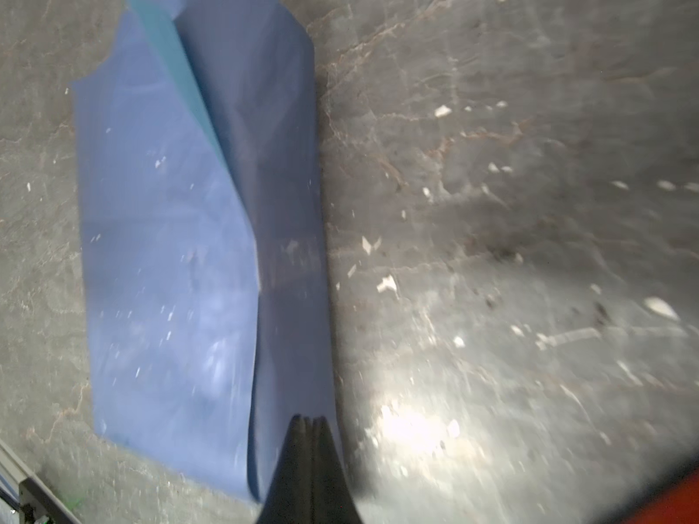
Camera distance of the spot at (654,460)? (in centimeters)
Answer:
14.4 cm
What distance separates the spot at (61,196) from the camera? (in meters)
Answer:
0.289 m
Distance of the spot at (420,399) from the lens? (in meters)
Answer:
0.174 m
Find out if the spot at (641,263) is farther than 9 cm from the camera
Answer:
Yes
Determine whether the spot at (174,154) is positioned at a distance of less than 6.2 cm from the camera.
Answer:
No
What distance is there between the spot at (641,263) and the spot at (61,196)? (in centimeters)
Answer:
47.1 cm
